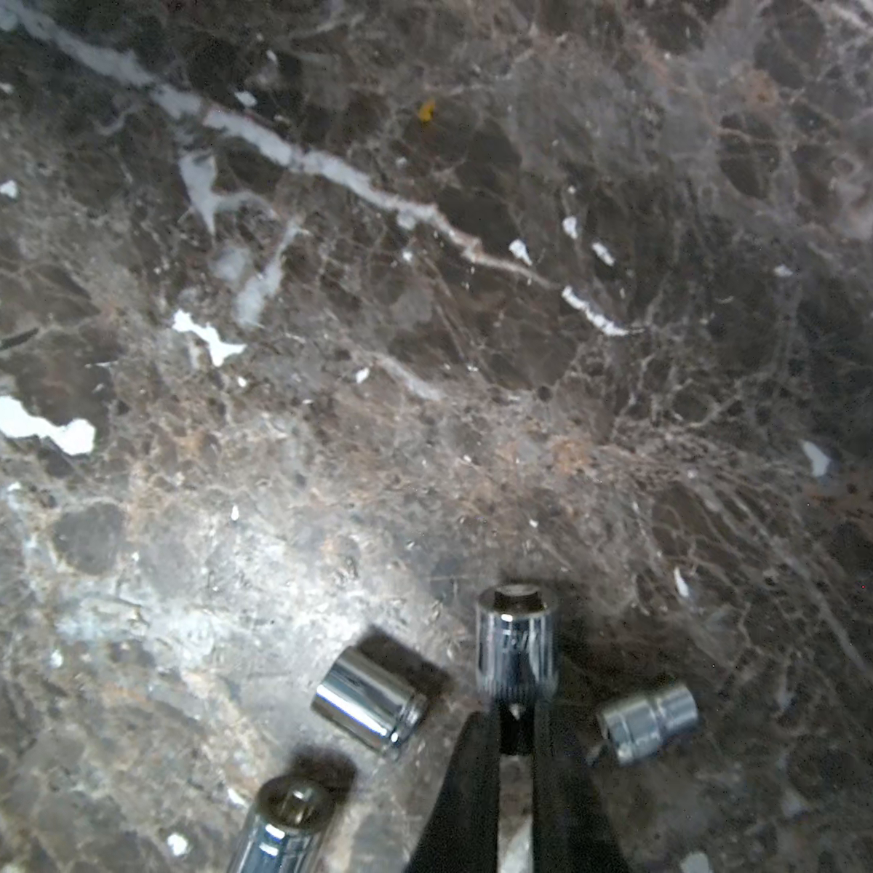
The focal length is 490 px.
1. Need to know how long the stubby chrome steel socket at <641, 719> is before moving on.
about 0.020 m
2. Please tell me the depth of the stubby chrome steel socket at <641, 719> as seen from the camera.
about 0.104 m
